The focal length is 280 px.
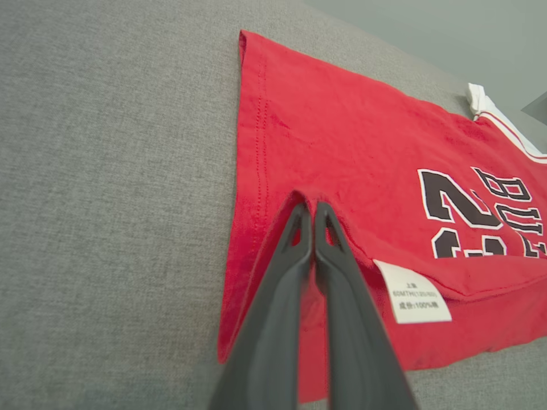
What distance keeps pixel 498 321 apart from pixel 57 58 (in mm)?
314

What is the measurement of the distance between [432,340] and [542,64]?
2.752 feet

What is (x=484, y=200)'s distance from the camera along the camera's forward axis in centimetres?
21.7

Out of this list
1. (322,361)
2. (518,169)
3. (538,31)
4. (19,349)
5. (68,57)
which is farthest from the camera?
(538,31)

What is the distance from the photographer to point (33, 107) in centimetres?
14.0

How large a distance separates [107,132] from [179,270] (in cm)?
7.9

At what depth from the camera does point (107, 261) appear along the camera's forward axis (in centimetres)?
12.5

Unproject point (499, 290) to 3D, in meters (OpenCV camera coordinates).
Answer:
(0.151, 0.057, 0.170)

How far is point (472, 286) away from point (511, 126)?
23.0 cm

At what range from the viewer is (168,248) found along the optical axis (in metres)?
0.133

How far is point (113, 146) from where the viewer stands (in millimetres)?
143

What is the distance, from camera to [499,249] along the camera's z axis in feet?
0.647

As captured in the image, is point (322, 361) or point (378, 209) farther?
point (378, 209)

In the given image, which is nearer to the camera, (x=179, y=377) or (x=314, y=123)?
(x=179, y=377)

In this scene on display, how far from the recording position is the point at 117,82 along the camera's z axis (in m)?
0.159

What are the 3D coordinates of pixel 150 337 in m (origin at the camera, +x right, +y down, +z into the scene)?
(-0.050, 0.055, 0.121)

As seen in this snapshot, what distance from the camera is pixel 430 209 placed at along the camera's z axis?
0.631ft

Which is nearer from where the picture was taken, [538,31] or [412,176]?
[412,176]

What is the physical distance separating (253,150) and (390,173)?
0.102 meters

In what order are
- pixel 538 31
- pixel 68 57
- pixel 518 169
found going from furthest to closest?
pixel 538 31
pixel 518 169
pixel 68 57

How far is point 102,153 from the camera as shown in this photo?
0.140m

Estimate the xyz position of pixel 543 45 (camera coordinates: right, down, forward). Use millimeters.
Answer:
(629, -374, 549)

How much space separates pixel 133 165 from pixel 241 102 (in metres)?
0.072
